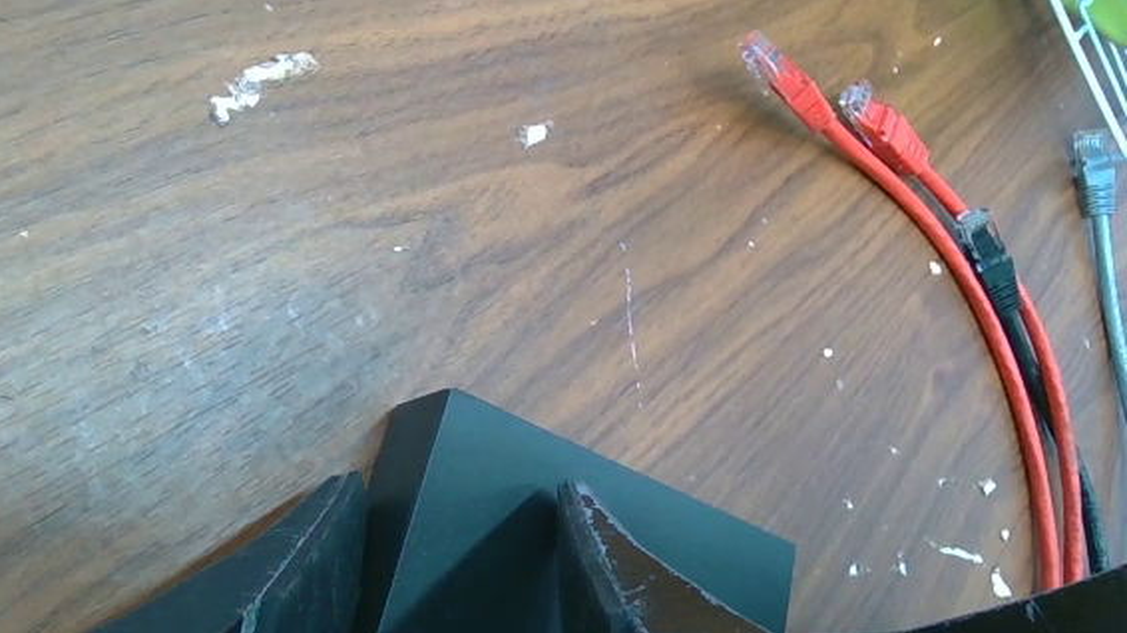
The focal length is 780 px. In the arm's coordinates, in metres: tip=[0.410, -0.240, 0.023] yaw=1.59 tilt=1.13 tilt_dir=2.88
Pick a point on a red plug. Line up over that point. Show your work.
Red plug: at (771, 66)
Where the gripper would land: (459, 498)
Error right in the picture ≈ 0.112 m
Error up in the picture ≈ 0.135 m
Picture right, in the arm's axes = (cos(yaw), sin(yaw)) = (cos(1.59), sin(1.59)) = (-0.019, 1.000)
Picture up, in the arm's axes = (-sin(yaw), cos(yaw)) = (-1.000, -0.019)
Move = error right * picture right + error up * picture up = 0.112 * (-0.019, 1.000) + 0.135 * (-1.000, -0.019) = (-0.137, 0.109) m
New position = tip + move = (0.410, -0.240) + (-0.137, 0.109) = (0.273, -0.131) m
Length of the move = sqrt((-0.137)^2 + 0.109^2) = 0.175 m
Lined up before moving (within 0.02 m)? 0.175 >= 0.02, so no
